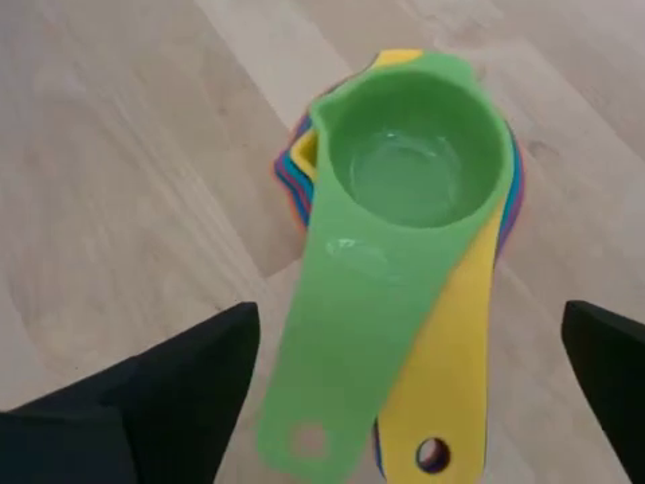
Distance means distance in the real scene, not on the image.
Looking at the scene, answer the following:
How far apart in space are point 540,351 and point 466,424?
7.8cm

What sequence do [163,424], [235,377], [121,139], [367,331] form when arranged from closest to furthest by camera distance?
[163,424] → [235,377] → [367,331] → [121,139]

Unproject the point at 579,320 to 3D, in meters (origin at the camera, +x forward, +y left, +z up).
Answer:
(0.093, -0.059, -0.018)

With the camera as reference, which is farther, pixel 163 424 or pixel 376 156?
pixel 376 156

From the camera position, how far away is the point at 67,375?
182 mm

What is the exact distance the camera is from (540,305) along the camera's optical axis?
0.181 m

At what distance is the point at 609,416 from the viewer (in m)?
0.083

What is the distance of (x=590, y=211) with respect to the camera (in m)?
0.194

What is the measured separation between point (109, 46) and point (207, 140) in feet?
0.257

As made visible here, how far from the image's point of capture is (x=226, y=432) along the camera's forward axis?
0.091m

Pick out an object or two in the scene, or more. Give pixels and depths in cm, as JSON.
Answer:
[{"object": "nested measuring cups", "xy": [403, 175], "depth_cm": 14.6}]

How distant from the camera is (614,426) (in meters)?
0.082

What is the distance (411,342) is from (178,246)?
0.122 meters

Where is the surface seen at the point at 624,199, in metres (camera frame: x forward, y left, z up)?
(0.195, -0.146, 0.021)

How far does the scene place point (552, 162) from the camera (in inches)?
8.00

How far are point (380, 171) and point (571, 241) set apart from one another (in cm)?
10.7

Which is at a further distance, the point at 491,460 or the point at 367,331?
the point at 491,460

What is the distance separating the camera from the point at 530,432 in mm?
165
